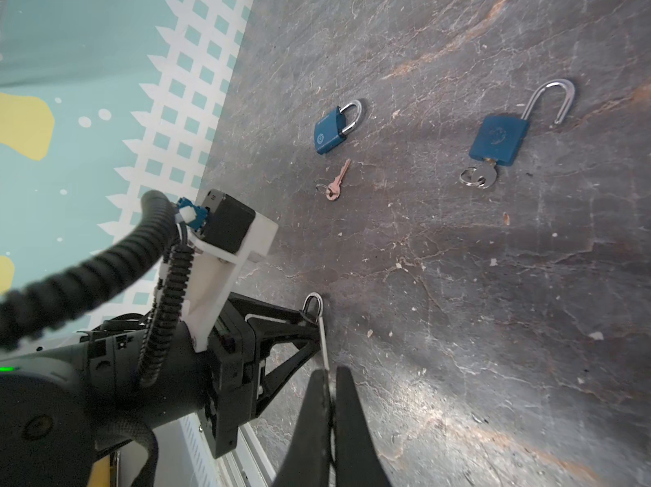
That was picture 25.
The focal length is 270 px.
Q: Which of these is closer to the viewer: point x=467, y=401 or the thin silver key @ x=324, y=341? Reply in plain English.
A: Of the two, point x=467, y=401 and the thin silver key @ x=324, y=341, the one nearest the camera is point x=467, y=401.
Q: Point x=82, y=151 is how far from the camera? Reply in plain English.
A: In this image, the depth of point x=82, y=151 is roughly 57cm.
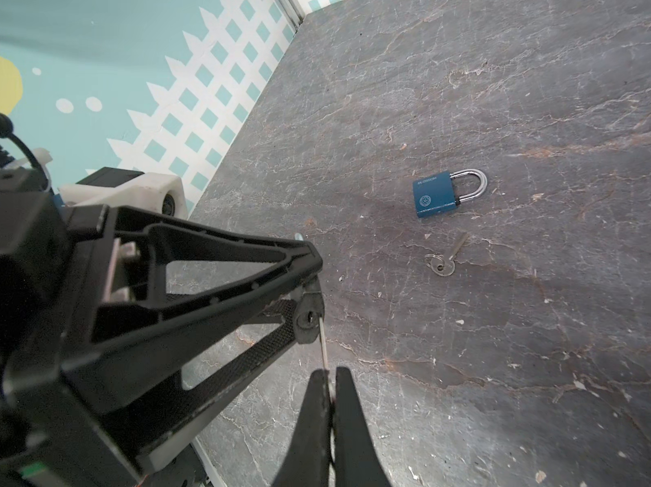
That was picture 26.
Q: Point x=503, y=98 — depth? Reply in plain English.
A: The photo places point x=503, y=98 at a depth of 26cm.
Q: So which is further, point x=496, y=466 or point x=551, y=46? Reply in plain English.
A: Of point x=496, y=466 and point x=551, y=46, the camera is farther from point x=551, y=46.
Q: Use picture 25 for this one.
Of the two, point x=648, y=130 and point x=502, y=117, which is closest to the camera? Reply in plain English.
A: For point x=648, y=130 versus point x=502, y=117, closer to the camera is point x=648, y=130.
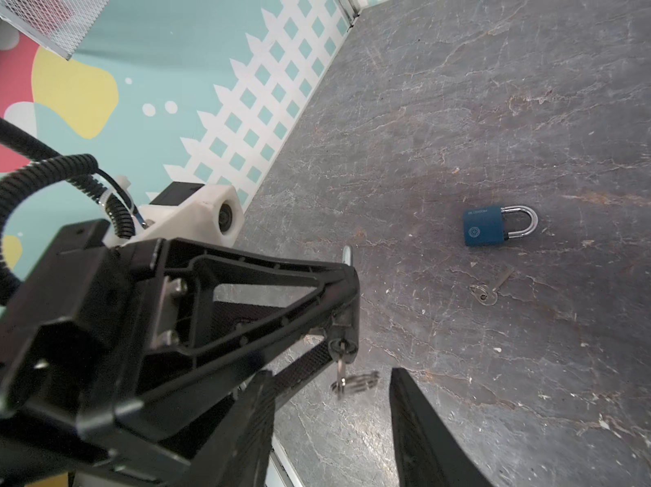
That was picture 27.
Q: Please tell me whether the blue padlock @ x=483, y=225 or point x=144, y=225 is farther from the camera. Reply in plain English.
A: As for the blue padlock @ x=483, y=225 and point x=144, y=225, the farther away is the blue padlock @ x=483, y=225.
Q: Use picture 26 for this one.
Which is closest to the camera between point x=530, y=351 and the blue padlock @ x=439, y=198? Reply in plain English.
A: Of point x=530, y=351 and the blue padlock @ x=439, y=198, the one in front from the camera's view is point x=530, y=351.
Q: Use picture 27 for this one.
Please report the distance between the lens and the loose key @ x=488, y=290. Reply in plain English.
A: Along the camera's viewing axis, the loose key @ x=488, y=290 is 26cm out.
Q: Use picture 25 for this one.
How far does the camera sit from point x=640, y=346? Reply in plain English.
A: Relative to the camera, point x=640, y=346 sits at a depth of 11cm.
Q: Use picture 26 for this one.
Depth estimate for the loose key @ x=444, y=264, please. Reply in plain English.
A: In camera coordinates, the loose key @ x=444, y=264 has a depth of 23cm.
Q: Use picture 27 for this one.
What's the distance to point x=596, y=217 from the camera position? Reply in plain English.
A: The camera is separated from point x=596, y=217 by 23cm.
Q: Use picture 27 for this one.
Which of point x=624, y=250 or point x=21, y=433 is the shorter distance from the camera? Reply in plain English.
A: Looking at point x=624, y=250 and point x=21, y=433, the camera sits closer to point x=21, y=433.
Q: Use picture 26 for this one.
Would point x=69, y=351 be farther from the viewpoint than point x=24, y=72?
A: no
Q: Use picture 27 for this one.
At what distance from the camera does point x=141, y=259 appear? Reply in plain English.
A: The range from the camera to point x=141, y=259 is 11cm.
